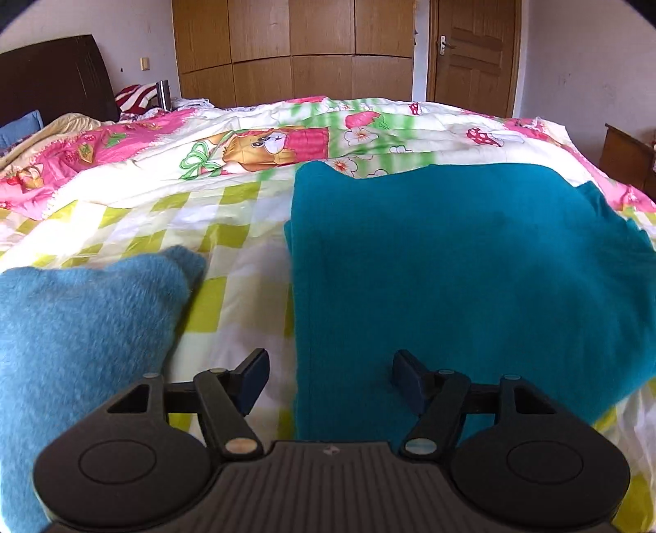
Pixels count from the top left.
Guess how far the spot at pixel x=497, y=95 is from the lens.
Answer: about 2078 millimetres
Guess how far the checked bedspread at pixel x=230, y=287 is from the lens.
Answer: about 238 millimetres
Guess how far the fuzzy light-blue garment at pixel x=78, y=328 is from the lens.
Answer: about 130 millimetres
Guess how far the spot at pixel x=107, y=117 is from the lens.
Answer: about 886 millimetres
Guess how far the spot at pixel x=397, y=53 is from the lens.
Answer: about 1556 millimetres
